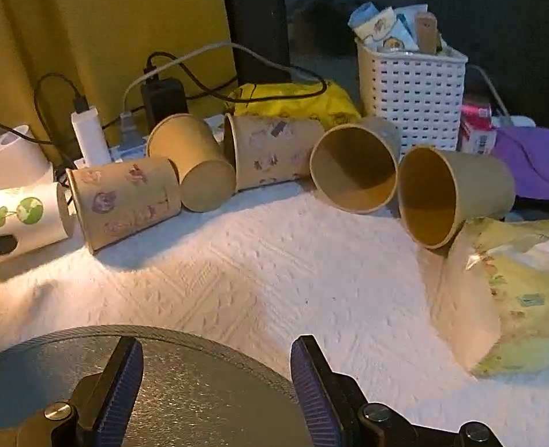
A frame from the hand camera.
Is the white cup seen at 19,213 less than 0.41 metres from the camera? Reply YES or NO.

YES.

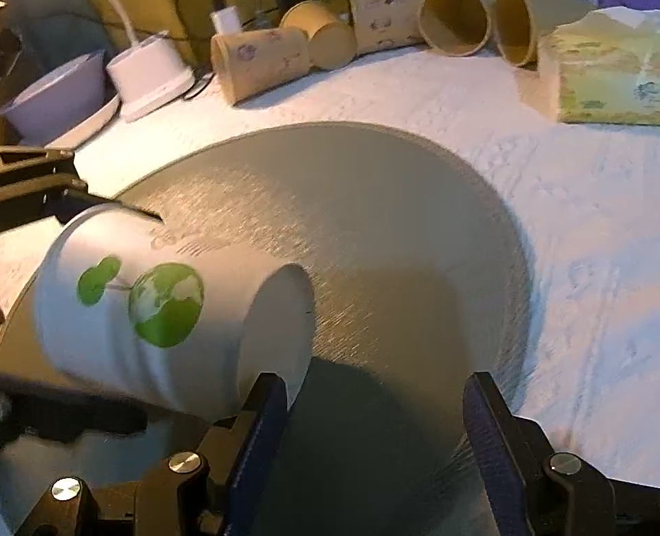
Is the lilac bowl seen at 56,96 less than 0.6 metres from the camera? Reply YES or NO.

YES.

